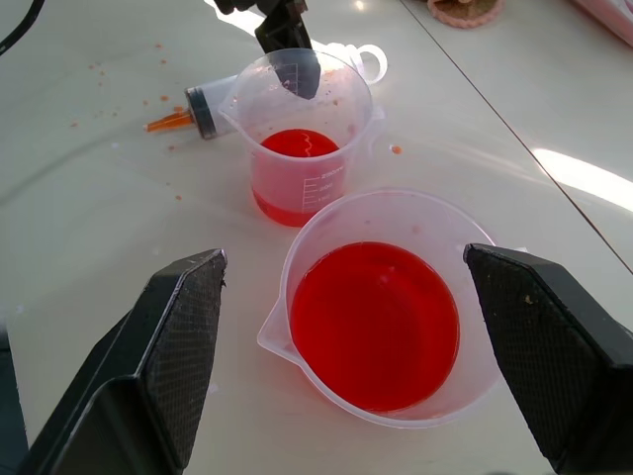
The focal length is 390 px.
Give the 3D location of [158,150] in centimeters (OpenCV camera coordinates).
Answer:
(-11.4, -6.3, 28.9)

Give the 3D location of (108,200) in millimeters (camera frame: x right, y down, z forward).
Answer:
(-141, -25, 269)

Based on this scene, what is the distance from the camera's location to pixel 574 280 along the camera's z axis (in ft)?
0.238

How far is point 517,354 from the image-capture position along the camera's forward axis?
78mm

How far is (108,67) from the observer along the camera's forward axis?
1.037ft

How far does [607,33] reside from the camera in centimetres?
38.3

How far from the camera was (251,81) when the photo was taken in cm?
22.1

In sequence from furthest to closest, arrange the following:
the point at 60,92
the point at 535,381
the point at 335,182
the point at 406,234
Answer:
the point at 60,92 > the point at 335,182 > the point at 406,234 > the point at 535,381

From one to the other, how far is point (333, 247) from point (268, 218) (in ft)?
0.277

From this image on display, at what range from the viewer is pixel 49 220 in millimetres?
260

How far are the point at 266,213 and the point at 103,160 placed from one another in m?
0.126

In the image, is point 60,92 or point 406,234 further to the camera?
point 60,92

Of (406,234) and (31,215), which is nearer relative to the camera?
(406,234)

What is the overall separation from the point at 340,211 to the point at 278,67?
10.2 centimetres

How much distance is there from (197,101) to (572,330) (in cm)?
26.7

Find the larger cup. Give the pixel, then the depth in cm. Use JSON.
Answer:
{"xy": [380, 308], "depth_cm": 22.6}

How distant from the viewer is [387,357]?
21.4 cm

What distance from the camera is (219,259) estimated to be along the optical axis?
0.322ft
